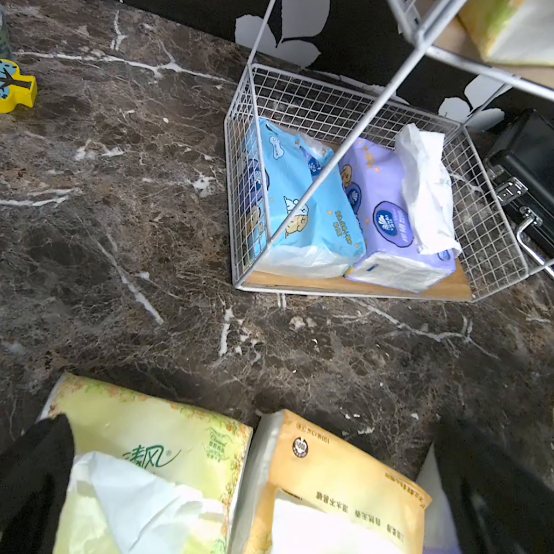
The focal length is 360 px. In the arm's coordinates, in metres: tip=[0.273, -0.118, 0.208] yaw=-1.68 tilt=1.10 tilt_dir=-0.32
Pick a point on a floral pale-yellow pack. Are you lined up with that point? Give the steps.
Floral pale-yellow pack: at (189, 445)
Spot straight below the gripper: (168, 463)
Gap right in the picture ~ 0.011 m
Gap up in the picture ~ 0.009 m
Picture right, in the arm's axes = (cos(yaw), sin(yaw)) = (cos(-1.68), sin(-1.68)) = (-0.109, -0.994)
Picture up, in the arm's axes = (-sin(yaw), cos(yaw)) = (0.994, -0.109)
Move = gap right * picture right + gap up * picture up = 0.011 * (-0.109, -0.994) + 0.009 * (0.994, -0.109) = (0.008, -0.012) m
Goal = tip + move = (0.273, -0.118) + (0.008, -0.012) = (0.281, -0.130) m
Distance to move = sqrt(0.008**2 + (-0.012)**2) = 0.014 m
Lined up (within 0.02 m)? 0.014 < 0.02, so yes
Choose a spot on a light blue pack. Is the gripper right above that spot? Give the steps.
Light blue pack: at (318, 247)
Spot straight below the gripper: (168, 463)
Gap right in the picture ~ 0.102 m
Gap up in the picture ~ 0.145 m
Picture right, in the arm's axes = (cos(yaw), sin(yaw)) = (cos(-1.68), sin(-1.68)) = (-0.109, -0.994)
Picture up, in the arm's axes = (-sin(yaw), cos(yaw)) = (0.994, -0.109)
Move = gap right * picture right + gap up * picture up = 0.102 * (-0.109, -0.994) + 0.145 * (0.994, -0.109) = (0.133, -0.117) m
Goal = tip + move = (0.273, -0.118) + (0.133, -0.117) = (0.406, -0.235) m
Distance to move = sqrt(0.133**2 + (-0.117)**2) = 0.177 m
Lined up (within 0.02 m)? 0.177 >= 0.02, so no
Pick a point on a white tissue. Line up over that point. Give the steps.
White tissue: at (418, 147)
Spot straight below the gripper: (168, 463)
Gap right in the picture ~ 0.200 m
Gap up in the picture ~ 0.251 m
Picture right, in the arm's axes = (cos(yaw), sin(yaw)) = (cos(-1.68), sin(-1.68)) = (-0.109, -0.994)
Picture up, in the arm's axes = (-sin(yaw), cos(yaw)) = (0.994, -0.109)
Move = gap right * picture right + gap up * picture up = 0.200 * (-0.109, -0.994) + 0.251 * (0.994, -0.109) = (0.228, -0.226) m
Goal = tip + move = (0.273, -0.118) + (0.228, -0.226) = (0.501, -0.344) m
Distance to move = sqrt(0.228**2 + (-0.226)**2) = 0.321 m
Lined up to begin with (within 0.02 m)? 0.321 >= 0.02, so no
